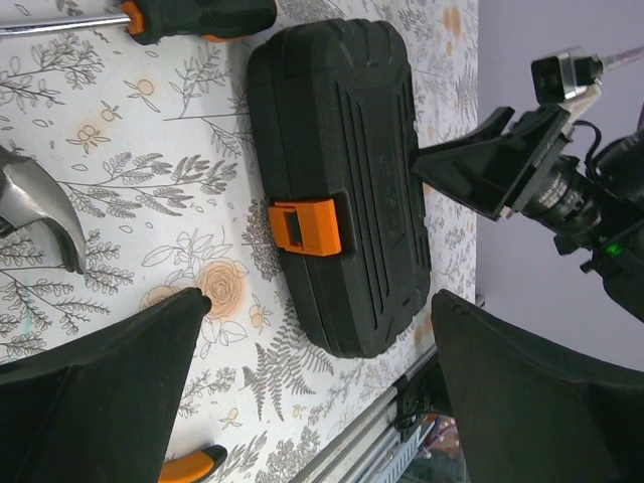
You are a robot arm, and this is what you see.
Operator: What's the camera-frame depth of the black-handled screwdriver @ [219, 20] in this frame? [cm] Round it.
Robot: 21
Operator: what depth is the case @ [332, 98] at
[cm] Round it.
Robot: 23
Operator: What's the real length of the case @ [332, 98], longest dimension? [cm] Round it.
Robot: 24
